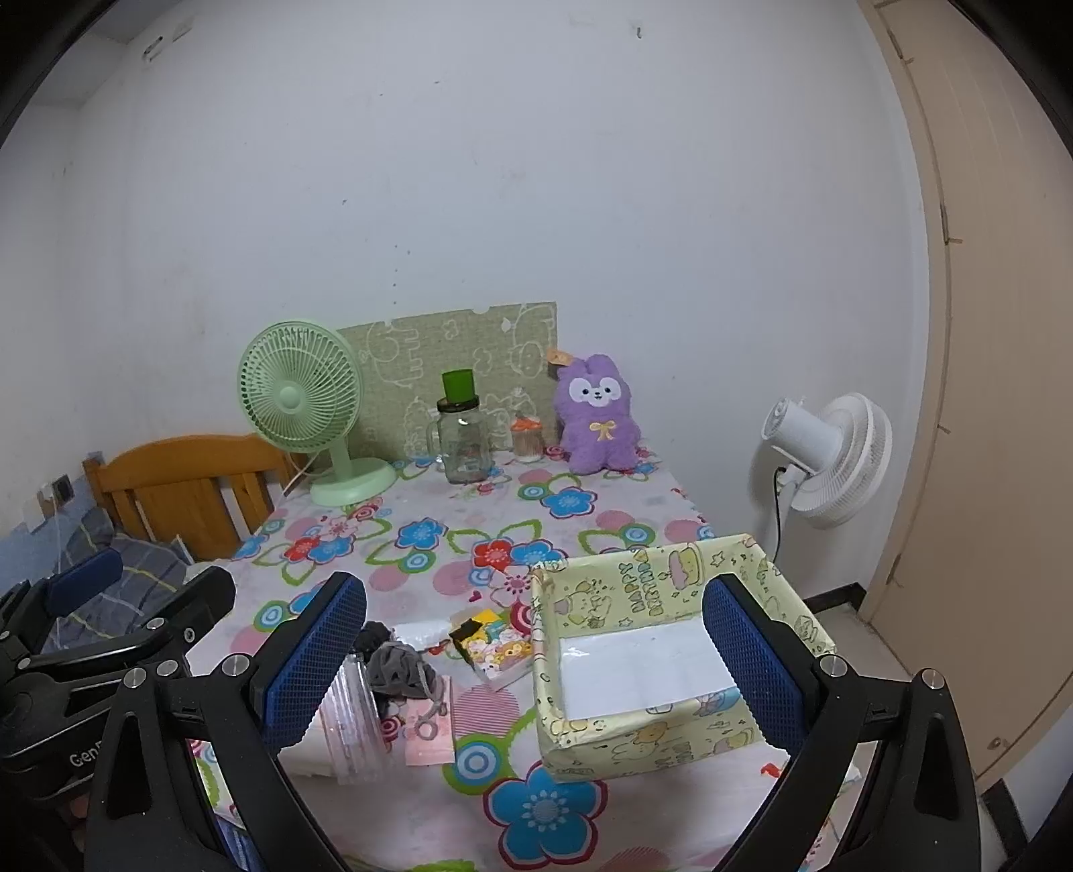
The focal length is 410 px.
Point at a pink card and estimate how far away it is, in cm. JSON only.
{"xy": [430, 743], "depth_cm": 25.7}
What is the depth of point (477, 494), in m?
0.659
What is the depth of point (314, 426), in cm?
57.0
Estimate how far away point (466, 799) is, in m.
0.217
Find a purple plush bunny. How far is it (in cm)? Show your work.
Pixel: (601, 434)
Opposite edges: (562, 421), (629, 409)
Size in pixels = sqrt((629 - 562)^2 + (421 - 409)^2) = 68 px
Real size ≈ 11.7 cm
Distance = focal length * real size / size in pixels = 410 * 11.7 / 68 = 70.5 cm
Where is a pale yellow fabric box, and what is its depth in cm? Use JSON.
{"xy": [642, 585], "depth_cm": 32.9}
